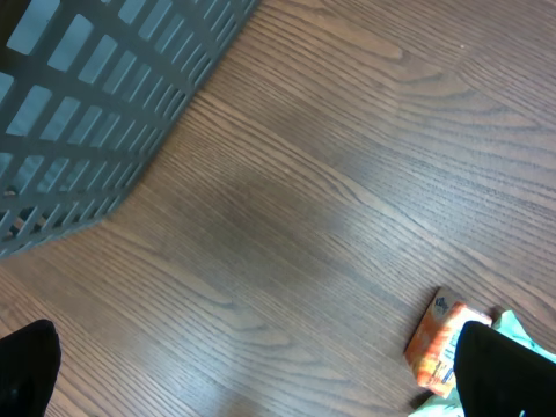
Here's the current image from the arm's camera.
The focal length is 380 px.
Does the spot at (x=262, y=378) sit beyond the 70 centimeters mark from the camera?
nope
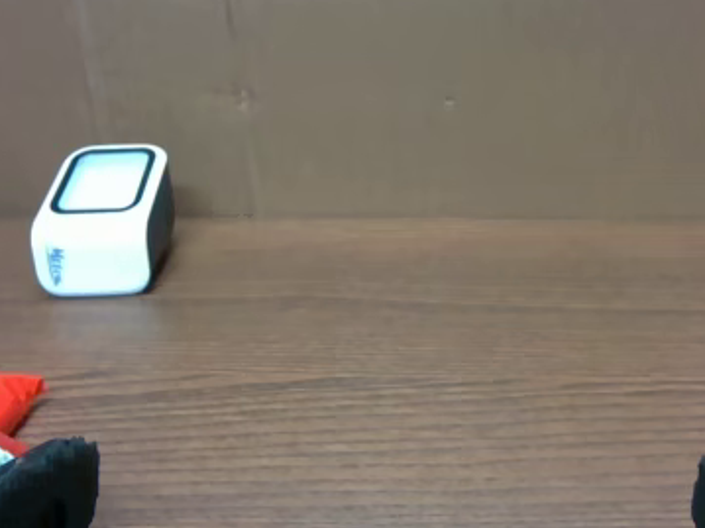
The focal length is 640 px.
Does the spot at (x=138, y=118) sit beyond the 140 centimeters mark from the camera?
nope
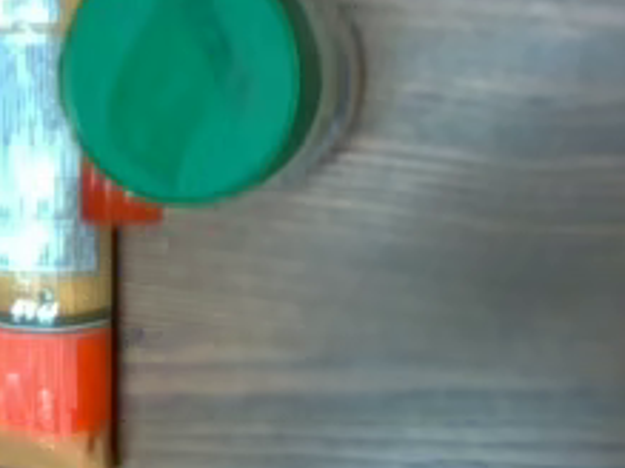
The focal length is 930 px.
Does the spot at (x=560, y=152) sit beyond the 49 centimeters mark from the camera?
nope
